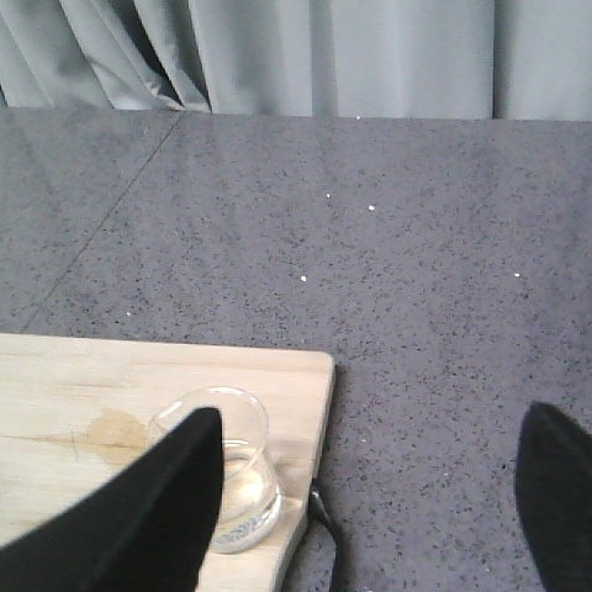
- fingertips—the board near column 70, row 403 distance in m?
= 0.279
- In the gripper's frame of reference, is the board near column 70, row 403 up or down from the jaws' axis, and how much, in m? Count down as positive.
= 0.109
